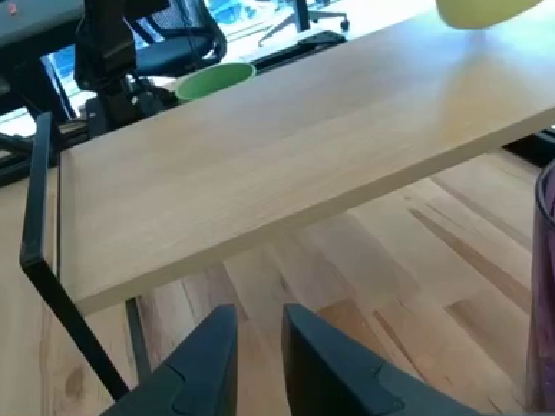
Input: Straight-line distance, gripper fingertips to the yellow mug at (476, 6)?
A) 745 mm
B) 317 mm
C) 486 mm
D) 1143 mm
Output: B) 317 mm
